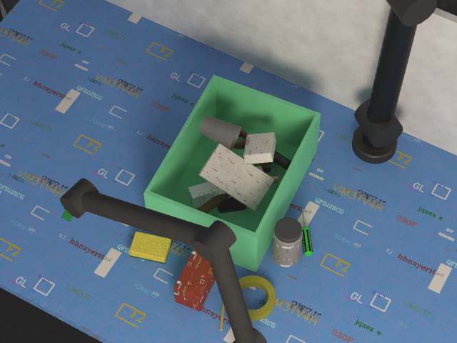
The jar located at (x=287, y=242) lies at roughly 270 cm from the camera.
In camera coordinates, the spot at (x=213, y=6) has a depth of 305 cm.
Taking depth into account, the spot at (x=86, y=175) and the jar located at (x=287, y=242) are 59 cm apart.
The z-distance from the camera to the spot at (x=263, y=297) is 276 cm.
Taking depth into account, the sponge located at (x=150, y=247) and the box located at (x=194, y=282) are 17 cm apart.
